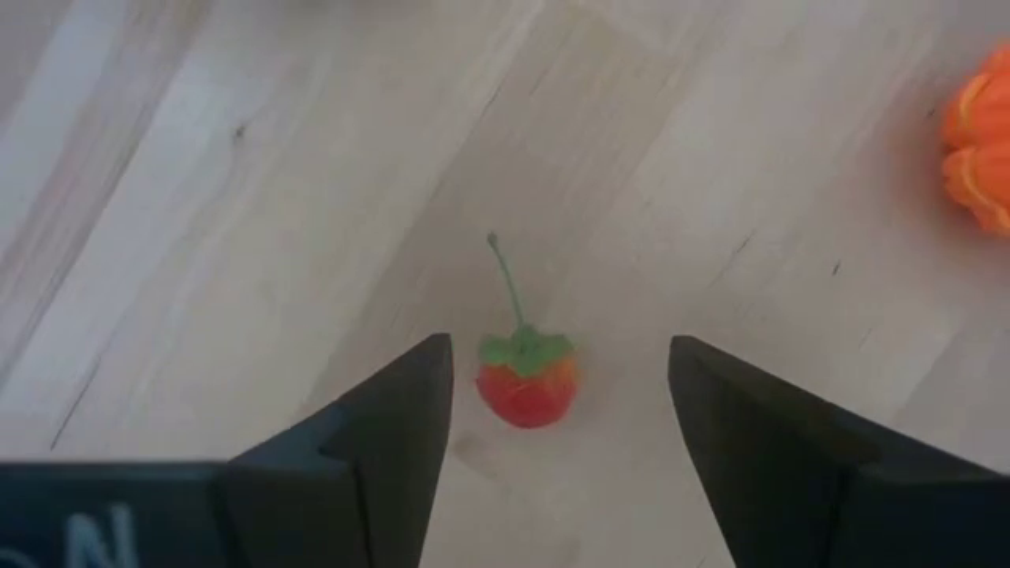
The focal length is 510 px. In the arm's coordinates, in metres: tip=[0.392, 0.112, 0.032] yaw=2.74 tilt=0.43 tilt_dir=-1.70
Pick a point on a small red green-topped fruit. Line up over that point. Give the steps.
Small red green-topped fruit: at (526, 379)
Spot straight below the gripper: (555, 354)
Gap right in the picture ≈ -0.007 m
Gap up in the picture ≈ -0.006 m
Picture right, in the arm's axes = (cos(yaw), sin(yaw)) = (cos(2.74), sin(2.74)) = (-0.920, 0.391)
Picture up, in the arm's axes = (-sin(yaw), cos(yaw)) = (-0.391, -0.920)
Move = gap right × picture right + gap up × picture up = -0.007 × (-0.920, 0.391) + (-0.006) × (-0.391, -0.920) = (0.009, 0.003) m
New position = tip + move = (0.392, 0.112) + (0.009, 0.003) = (0.401, 0.115) m
Distance to move = √(0.009² + 0.003²) = 0.009 m
Lined up before the move (within 0.02 m)? 0.009 < 0.02, so yes
